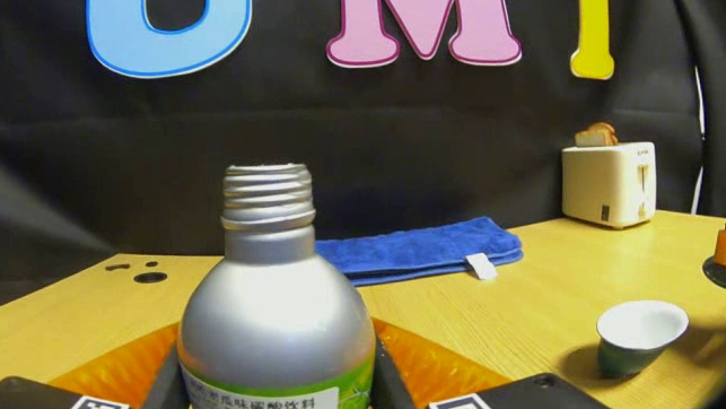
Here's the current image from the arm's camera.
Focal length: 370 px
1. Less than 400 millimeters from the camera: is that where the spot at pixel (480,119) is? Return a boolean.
False
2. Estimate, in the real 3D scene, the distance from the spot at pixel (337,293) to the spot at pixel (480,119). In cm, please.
Roughly 57.4 centimeters.
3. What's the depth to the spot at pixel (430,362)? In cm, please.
Roughly 11.2 centimeters.
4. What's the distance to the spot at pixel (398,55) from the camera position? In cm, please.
Roughly 51.4 centimeters.
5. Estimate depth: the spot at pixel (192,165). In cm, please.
Roughly 51.6 centimeters.
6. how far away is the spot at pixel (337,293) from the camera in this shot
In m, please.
Roughly 0.105 meters.
